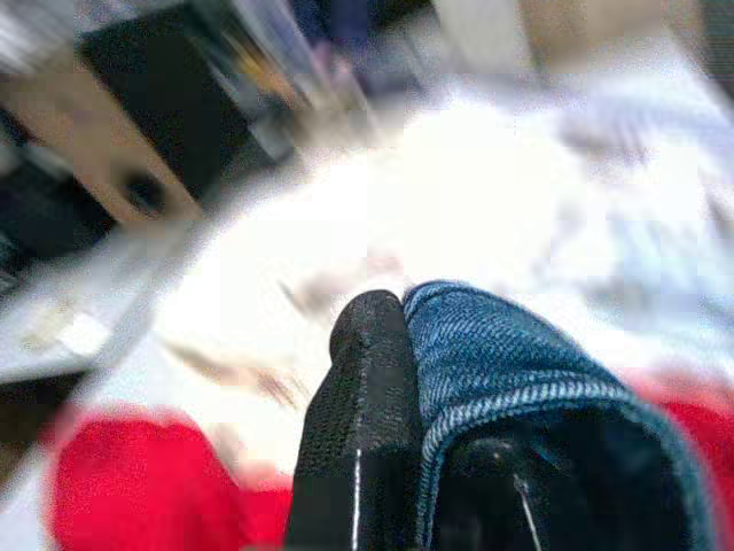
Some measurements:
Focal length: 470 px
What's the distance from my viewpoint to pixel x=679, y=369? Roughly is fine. Seen from the camera, pixel x=679, y=369 lies at a depth of 0.21 m.
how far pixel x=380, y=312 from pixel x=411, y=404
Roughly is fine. Pixel x=380, y=312 and pixel x=411, y=404 are 0.02 m apart.
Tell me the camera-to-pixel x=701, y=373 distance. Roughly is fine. The distance from the camera to pixel x=701, y=373 is 0.20 m.
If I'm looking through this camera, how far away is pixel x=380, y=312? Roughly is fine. Seen from the camera, pixel x=380, y=312 lies at a depth of 0.08 m.
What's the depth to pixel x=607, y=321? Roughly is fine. Pixel x=607, y=321 lies at roughly 0.23 m from the camera.
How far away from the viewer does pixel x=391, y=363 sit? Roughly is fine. From the lens, pixel x=391, y=363 is about 0.07 m away.
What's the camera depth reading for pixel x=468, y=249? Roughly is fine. The distance between the lens and pixel x=468, y=249 is 0.27 m.
